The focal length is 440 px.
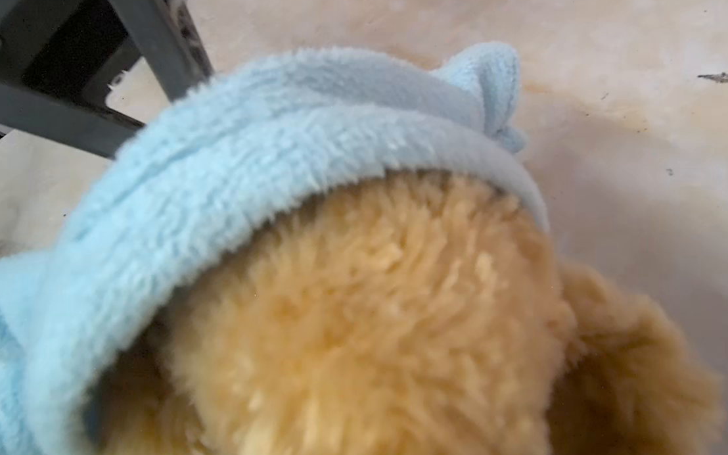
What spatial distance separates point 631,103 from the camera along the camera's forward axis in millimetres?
217

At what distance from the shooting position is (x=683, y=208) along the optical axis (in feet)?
0.598

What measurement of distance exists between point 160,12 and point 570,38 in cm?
23.5

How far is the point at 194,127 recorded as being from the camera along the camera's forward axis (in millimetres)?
64

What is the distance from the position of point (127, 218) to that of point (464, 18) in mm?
301

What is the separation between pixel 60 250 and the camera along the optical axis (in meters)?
0.069

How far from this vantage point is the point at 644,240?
0.596 feet

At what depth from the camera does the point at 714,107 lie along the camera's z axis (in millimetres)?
199

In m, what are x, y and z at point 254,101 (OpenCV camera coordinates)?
(-0.017, -0.018, 0.066)

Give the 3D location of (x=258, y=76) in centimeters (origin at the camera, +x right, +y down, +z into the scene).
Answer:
(-1.7, -2.2, 6.8)

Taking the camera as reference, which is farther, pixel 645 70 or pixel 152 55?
pixel 645 70

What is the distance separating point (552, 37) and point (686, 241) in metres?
0.144

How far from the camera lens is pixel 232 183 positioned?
61mm

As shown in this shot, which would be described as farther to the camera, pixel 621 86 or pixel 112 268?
pixel 621 86

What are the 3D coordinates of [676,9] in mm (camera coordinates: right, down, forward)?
(176, -115, 238)

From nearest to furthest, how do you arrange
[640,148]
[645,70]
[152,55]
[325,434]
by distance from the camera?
[325,434] < [152,55] < [640,148] < [645,70]

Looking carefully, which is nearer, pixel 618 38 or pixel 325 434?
pixel 325 434

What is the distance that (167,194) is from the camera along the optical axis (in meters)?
0.061

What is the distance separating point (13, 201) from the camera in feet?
1.336

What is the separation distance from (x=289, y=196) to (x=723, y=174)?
0.203 meters

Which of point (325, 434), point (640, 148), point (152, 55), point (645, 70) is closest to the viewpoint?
point (325, 434)

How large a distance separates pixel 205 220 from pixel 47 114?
0.085m

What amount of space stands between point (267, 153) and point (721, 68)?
0.247 m
